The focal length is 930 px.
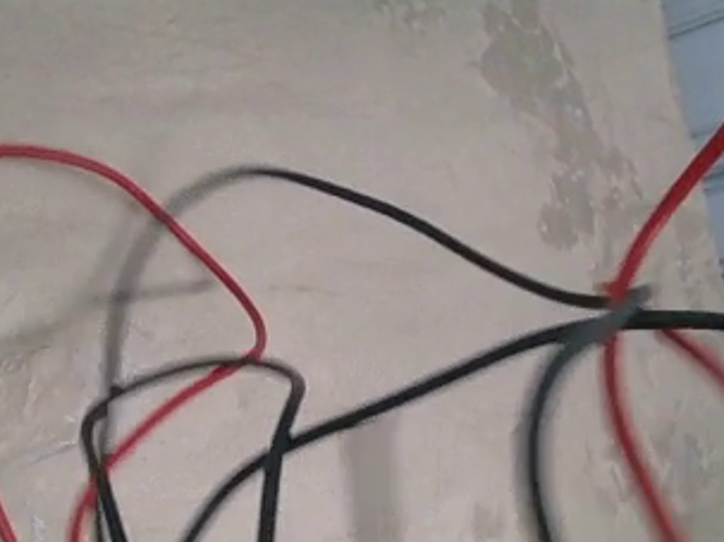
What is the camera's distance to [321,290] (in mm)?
346

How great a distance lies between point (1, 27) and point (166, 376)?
0.376 feet

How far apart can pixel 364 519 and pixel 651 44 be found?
410 millimetres

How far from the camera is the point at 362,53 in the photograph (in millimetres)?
391

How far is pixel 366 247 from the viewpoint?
0.371 m

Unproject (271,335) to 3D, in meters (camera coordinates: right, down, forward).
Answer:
(-0.032, 0.022, 0.322)

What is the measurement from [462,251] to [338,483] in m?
0.132

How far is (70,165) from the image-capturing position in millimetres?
271

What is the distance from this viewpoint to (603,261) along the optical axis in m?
0.522

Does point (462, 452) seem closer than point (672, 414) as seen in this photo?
Yes

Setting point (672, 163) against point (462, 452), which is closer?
point (462, 452)

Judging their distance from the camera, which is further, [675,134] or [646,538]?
[675,134]

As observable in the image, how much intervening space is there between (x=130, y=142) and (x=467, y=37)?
21.8 cm

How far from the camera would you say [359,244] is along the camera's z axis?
0.368 m

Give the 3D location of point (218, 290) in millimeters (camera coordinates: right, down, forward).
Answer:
(-48, 6, 307)

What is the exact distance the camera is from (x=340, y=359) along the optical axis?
0.348m

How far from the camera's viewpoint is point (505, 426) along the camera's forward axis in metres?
0.423
